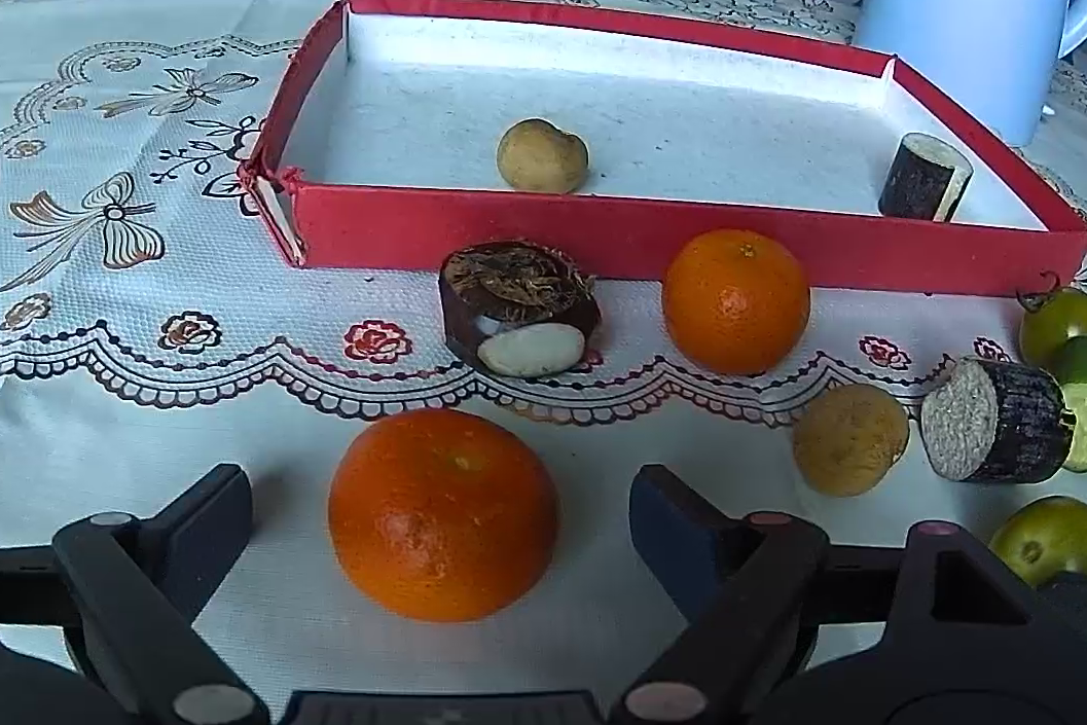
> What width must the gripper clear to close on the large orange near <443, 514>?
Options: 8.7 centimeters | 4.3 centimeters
4.3 centimeters
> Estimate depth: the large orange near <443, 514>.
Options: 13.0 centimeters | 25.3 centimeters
13.0 centimeters
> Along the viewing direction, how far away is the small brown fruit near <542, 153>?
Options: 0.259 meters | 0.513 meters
0.259 meters
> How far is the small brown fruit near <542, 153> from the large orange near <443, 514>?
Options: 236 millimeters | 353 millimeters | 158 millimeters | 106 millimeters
158 millimeters
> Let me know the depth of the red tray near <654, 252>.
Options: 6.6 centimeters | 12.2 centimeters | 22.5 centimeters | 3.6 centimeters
22.5 centimeters
